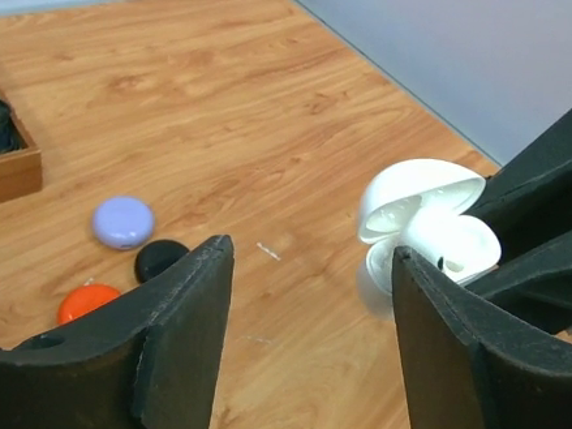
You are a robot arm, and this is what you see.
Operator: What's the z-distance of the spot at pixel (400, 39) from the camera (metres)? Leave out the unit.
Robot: 0.82
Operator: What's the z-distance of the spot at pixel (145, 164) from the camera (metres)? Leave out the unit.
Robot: 0.50
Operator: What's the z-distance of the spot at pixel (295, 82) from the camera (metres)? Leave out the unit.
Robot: 0.67
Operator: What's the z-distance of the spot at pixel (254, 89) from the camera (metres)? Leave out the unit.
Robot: 0.63
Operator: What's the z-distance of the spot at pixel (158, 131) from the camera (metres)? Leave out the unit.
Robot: 0.54
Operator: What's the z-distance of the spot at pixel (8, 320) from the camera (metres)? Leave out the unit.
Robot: 0.37
